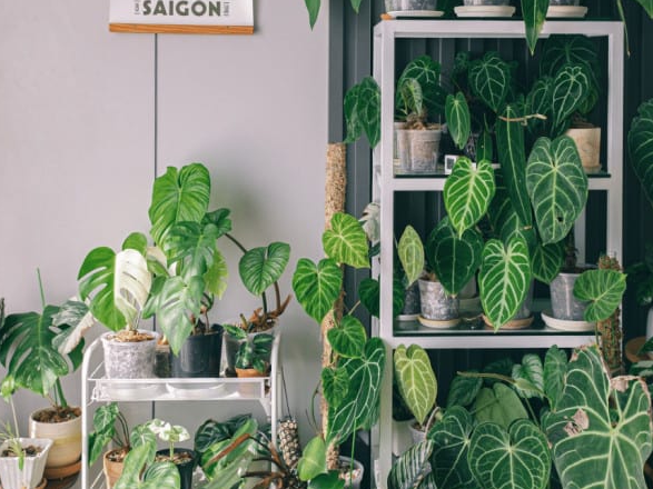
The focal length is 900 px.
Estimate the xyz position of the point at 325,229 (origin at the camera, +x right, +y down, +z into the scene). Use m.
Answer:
(0.00, -0.05, 2.90)

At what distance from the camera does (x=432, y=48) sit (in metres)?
2.96

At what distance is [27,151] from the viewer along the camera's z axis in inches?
116

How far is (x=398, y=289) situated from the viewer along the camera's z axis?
103 inches

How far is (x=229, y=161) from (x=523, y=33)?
104 centimetres

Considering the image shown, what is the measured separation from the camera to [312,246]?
118 inches

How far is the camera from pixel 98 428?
2704 mm

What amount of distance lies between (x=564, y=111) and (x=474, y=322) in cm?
67

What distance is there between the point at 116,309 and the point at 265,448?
0.60 m

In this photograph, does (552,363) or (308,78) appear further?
(308,78)

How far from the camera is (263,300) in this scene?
9.46ft

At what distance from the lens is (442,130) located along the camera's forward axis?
264 cm

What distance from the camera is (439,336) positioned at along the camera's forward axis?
8.44 ft

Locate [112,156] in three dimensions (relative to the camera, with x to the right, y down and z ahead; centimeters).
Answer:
(-70, -29, 296)

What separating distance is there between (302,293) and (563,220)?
768mm

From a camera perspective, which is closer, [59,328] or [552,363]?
[552,363]

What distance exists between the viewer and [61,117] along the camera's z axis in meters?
2.94

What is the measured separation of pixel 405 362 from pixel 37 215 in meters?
1.33

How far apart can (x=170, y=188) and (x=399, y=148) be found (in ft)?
2.37

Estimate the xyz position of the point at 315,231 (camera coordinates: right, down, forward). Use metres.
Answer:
(-0.04, -0.04, 3.00)
